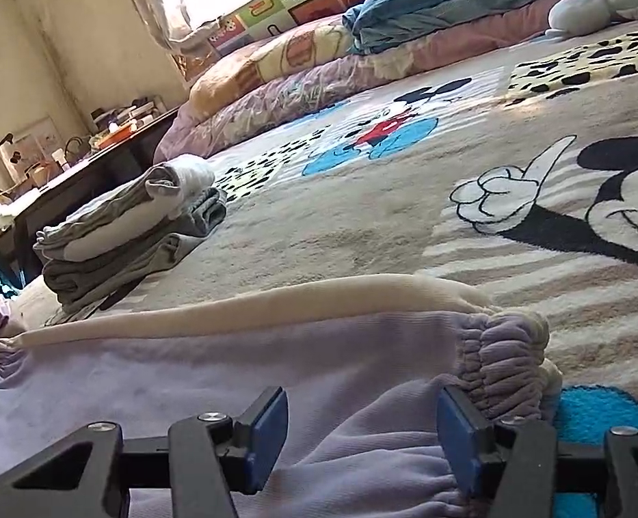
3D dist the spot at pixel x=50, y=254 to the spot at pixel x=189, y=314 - 408 mm
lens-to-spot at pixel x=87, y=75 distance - 2155 mm
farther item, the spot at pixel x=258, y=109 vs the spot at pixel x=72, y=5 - the spot at pixel x=72, y=5
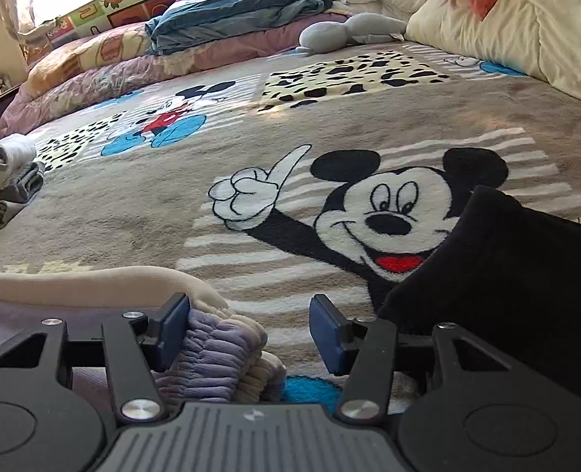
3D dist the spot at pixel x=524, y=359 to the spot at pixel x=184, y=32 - 1148 mm
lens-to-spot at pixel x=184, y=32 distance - 968 mm
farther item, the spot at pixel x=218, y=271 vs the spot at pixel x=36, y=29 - the spot at pixel x=36, y=29
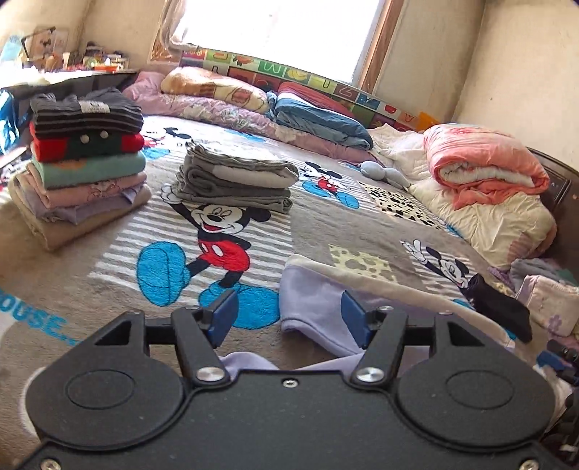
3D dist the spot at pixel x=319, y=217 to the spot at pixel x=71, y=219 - 510 mm
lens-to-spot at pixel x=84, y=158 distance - 305 mm
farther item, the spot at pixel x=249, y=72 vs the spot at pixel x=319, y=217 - the spot at pixel x=249, y=72
